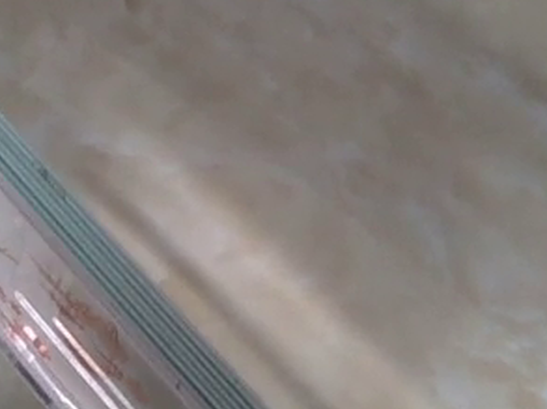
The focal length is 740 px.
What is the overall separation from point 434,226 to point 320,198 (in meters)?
0.035

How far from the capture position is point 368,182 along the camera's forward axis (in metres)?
0.227

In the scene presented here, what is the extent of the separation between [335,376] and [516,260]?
0.210 ft

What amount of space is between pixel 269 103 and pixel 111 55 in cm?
5.5

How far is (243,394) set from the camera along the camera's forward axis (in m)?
0.102

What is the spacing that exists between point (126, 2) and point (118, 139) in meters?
0.047

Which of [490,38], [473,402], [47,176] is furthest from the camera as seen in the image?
[490,38]

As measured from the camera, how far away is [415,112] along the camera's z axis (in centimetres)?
23.1

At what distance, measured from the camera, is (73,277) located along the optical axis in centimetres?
10.7

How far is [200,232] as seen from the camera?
22.5cm

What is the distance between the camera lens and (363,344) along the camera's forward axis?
217mm

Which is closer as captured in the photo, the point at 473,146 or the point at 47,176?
the point at 47,176

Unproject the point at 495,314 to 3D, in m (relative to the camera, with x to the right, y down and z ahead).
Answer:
(0.065, 0.032, 0.218)

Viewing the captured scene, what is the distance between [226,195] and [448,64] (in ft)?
0.267

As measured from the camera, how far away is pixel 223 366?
0.103m

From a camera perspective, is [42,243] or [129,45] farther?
[129,45]

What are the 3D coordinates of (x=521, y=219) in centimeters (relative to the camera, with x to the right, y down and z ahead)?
(7.4, 0.5, 22.3)

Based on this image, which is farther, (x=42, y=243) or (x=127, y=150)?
(x=127, y=150)

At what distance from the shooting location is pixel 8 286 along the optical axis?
5.07 inches

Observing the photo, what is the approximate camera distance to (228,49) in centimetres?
23.7

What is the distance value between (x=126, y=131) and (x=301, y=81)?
58 mm

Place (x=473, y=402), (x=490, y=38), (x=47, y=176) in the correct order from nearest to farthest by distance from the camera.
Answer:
(x=47, y=176) < (x=473, y=402) < (x=490, y=38)

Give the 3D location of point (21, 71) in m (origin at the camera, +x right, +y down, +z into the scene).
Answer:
(-0.083, -0.043, 0.238)
